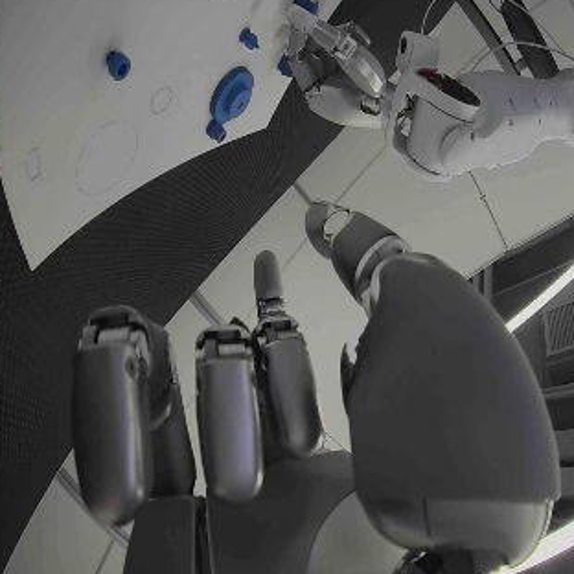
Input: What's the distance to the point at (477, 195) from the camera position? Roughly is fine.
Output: The camera is 44 inches from the point at (477, 195).
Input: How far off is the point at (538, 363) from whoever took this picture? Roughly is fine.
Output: About 64 inches.
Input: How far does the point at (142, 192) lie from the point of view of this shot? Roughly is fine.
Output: Its depth is about 11 inches.
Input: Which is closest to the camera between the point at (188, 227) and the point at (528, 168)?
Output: The point at (188, 227) is the nearer one.
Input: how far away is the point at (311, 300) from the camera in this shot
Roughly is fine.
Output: Looks like 47 inches.
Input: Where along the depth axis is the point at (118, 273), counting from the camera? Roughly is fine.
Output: It's 13 inches away.
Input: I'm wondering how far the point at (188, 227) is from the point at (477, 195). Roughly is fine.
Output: Roughly 58 inches.
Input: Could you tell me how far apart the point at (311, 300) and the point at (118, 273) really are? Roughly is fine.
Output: Roughly 37 inches.
